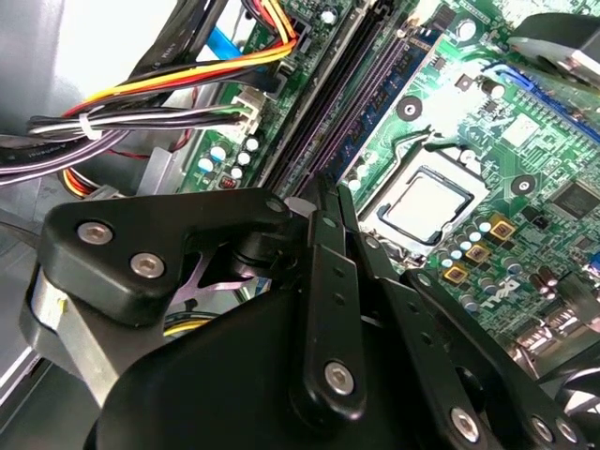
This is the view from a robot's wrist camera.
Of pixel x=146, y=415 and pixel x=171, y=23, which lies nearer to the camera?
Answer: Pixel x=146, y=415
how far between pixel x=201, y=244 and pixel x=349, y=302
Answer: 4.0 cm
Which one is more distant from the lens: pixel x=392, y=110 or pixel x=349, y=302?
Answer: Pixel x=392, y=110
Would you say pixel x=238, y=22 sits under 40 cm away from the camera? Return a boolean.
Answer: True
